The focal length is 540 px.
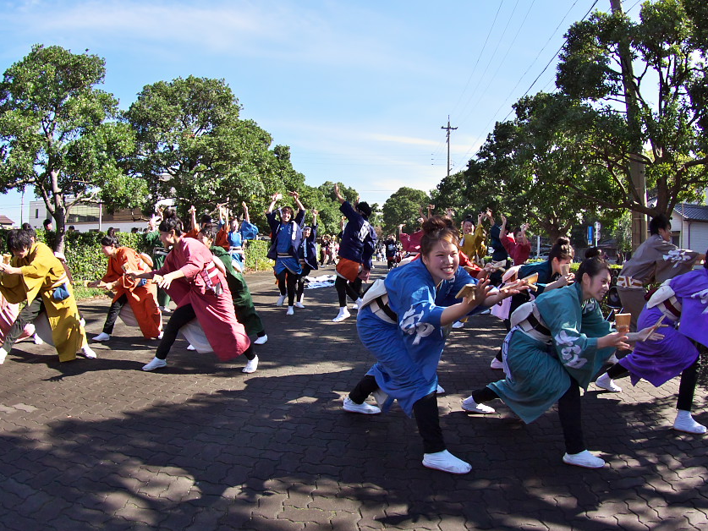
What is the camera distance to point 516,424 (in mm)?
4306

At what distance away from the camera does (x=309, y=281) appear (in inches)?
723

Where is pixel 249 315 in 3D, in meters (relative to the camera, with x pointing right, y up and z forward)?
(-1.35, -0.65, 7.00)

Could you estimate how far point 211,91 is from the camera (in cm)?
2285

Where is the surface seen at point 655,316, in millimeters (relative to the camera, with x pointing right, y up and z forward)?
(2554, -433, 4440)

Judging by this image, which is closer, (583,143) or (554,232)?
(583,143)

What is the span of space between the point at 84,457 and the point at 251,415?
50.2 inches

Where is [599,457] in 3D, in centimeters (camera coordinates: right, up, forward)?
(168, -132, 361)

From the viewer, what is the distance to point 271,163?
26.9 metres

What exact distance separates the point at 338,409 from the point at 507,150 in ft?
57.1

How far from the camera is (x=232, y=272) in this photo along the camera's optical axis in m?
6.75

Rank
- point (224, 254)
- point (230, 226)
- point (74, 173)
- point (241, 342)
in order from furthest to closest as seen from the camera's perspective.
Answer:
point (74, 173)
point (230, 226)
point (224, 254)
point (241, 342)

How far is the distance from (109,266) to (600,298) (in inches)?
255

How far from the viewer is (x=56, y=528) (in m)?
2.94

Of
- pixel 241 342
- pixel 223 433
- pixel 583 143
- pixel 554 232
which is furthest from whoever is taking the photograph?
pixel 554 232

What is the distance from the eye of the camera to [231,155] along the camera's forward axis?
2098cm

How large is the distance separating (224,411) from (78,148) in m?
12.5

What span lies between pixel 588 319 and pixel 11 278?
6238mm

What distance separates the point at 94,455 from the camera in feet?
12.6

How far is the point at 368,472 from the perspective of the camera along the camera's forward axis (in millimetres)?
3510

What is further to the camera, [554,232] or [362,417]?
[554,232]

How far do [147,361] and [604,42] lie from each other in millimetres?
8828

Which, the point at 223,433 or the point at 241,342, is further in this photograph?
the point at 241,342
